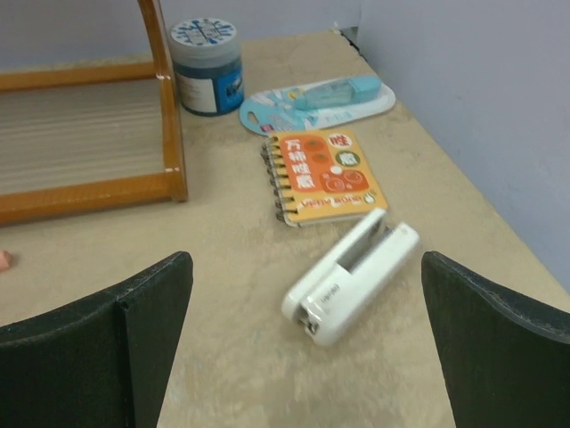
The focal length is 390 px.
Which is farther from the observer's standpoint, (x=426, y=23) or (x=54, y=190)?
(x=426, y=23)

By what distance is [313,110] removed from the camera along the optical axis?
0.39m

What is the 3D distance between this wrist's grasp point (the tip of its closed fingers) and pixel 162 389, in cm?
6.5

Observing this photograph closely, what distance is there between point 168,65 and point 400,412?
312 millimetres

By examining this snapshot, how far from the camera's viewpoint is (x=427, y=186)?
329mm

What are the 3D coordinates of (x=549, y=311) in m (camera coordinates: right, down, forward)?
(0.061, 0.022, 0.084)

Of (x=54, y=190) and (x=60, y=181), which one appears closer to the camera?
(x=54, y=190)

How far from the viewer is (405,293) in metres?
0.26

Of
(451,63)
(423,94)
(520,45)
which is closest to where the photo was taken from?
(520,45)

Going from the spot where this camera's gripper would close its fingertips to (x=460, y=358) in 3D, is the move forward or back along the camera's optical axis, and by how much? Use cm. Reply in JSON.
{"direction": "back", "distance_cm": 4.1}

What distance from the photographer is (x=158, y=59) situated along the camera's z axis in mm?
329

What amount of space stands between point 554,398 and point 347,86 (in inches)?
14.48

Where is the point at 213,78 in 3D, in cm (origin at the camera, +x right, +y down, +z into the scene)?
(-6.5, -12.4, 35.9)

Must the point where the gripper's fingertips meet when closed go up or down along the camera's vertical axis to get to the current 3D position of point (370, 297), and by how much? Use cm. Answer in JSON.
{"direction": "down", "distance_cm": 3.4}

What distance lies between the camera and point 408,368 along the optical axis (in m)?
0.23

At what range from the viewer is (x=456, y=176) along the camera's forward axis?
0.34 m

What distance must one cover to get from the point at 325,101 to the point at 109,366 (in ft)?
1.14

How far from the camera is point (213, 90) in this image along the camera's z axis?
1.206 feet

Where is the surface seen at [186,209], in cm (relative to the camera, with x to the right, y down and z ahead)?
(-7.7, -0.4, 31.0)

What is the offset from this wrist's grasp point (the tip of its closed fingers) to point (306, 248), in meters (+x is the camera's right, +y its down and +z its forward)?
(0.008, 0.008, 0.136)

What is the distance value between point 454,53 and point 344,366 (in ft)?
1.06

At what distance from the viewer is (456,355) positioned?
112 mm

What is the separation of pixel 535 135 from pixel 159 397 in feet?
1.09

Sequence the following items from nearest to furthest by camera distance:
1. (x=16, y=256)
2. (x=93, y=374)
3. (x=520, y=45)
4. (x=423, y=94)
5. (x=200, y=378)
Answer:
(x=93, y=374) < (x=200, y=378) < (x=16, y=256) < (x=520, y=45) < (x=423, y=94)

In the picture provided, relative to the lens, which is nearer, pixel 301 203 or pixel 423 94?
pixel 301 203

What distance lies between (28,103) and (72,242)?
194 millimetres

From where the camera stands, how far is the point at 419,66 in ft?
1.43
